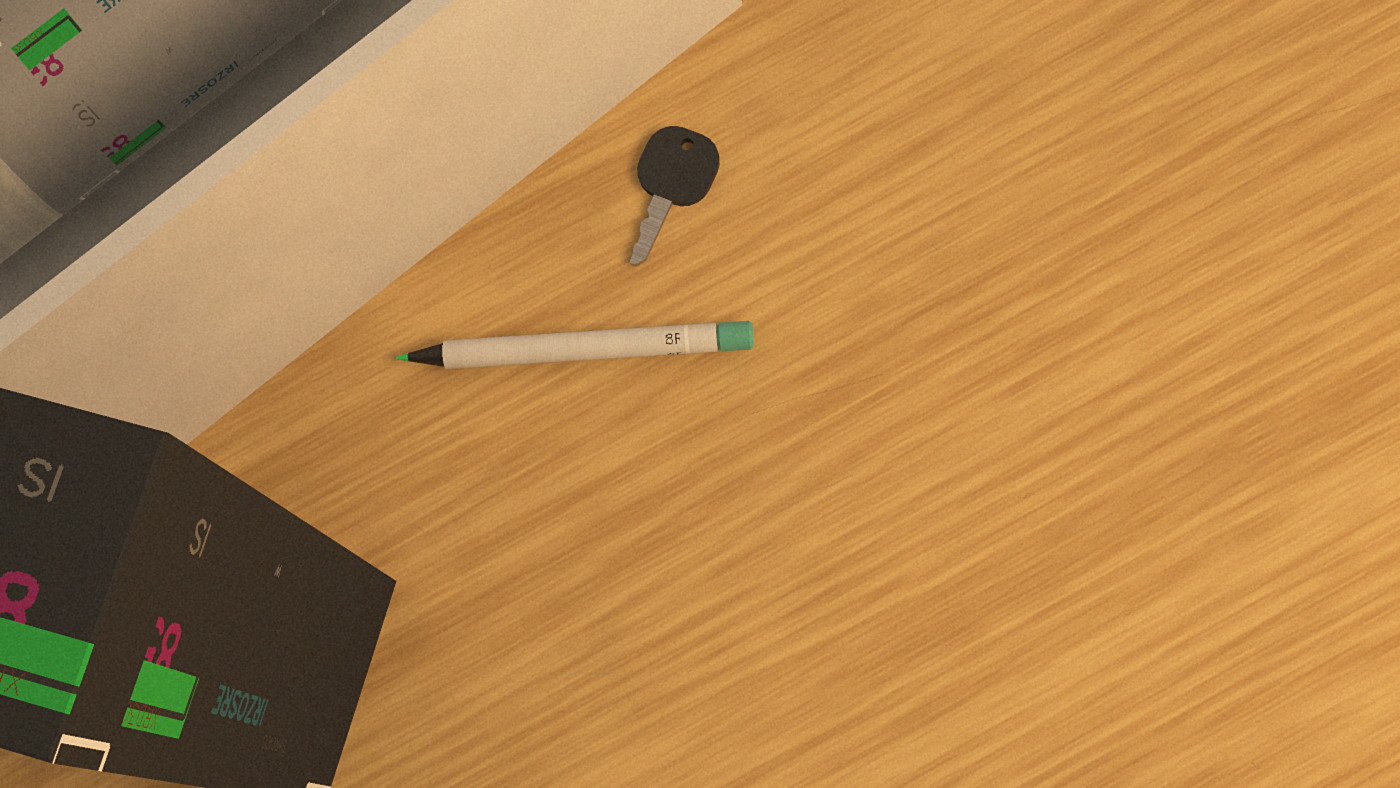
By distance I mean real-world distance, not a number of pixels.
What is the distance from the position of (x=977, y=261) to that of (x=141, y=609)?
28.7 centimetres

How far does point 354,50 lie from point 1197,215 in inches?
10.19

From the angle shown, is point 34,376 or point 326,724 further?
point 326,724

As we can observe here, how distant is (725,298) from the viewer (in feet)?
1.94

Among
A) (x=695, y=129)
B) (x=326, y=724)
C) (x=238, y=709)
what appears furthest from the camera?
(x=695, y=129)

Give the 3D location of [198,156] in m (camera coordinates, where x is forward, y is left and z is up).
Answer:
(0.616, 0.160, 0.076)

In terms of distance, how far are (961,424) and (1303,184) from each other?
12.8 cm

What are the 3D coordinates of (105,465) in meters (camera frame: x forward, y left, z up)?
(0.391, 0.120, -0.014)

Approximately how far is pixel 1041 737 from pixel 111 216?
12.99 inches

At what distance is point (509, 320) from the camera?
596mm

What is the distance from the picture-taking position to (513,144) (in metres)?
0.58

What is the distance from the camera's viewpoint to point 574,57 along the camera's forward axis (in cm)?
56.5

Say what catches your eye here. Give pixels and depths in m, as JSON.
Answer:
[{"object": "key", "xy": [672, 179], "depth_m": 0.599}]

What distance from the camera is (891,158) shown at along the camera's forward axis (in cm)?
59.8

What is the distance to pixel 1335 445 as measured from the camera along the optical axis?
564 mm

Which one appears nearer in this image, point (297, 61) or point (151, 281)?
point (151, 281)

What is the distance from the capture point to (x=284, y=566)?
479 millimetres

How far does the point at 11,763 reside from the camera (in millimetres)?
575
